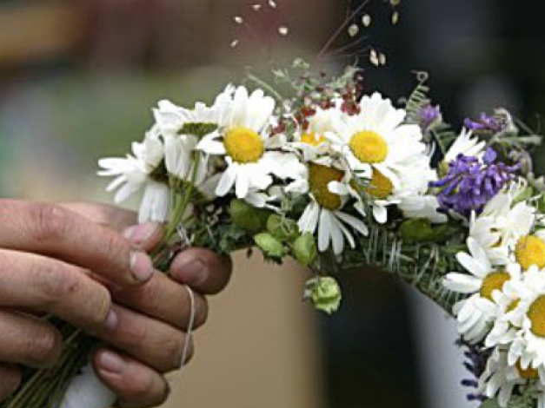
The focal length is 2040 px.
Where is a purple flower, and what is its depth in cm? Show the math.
Location: (473, 181)
Endpoints: (438, 200), (519, 164)
Size in pixels = sqrt((519 - 438)^2 + (200 - 164)^2) = 89 px
Real size: about 3.7 cm
Depth = focal length * real size / size in pixels = 2040 * 3.7 / 89 = 84.8 cm
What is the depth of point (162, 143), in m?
0.90
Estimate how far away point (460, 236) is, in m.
0.87
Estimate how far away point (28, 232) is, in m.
0.87
